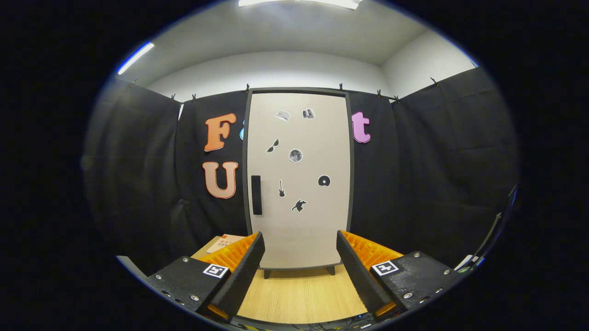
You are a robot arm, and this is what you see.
distance from camera to the black vertical handle at 256,195? No need to be exact. Say it as you would aloud.
thirty-seven centimetres
Find the real distance, not the image one, between the tall shoe cabinet at 299,220 and the spot at pixel 343,200. No need to be exact. Say it as you would aloud.
fourteen centimetres
What's the camera depth reading for the tall shoe cabinet at 299,220? No need to be exact. Say it as you would aloud.
thirty-nine centimetres
Which is the far one, the spot at pixel 181,135 or the spot at pixel 343,200?
the spot at pixel 181,135
Taking depth into account, what's the distance between the black vertical handle at 256,195 and the spot at pixel 180,171? No need to be exact. Say it as you would aloud.
eighty-seven centimetres
Which of the two, the spot at pixel 252,91 or the spot at pixel 180,171, is further from the camera?
the spot at pixel 180,171
Depth of the spot at pixel 320,68 from the viewer? No need to be exact. Say it as you would aloud.
one hundred one centimetres
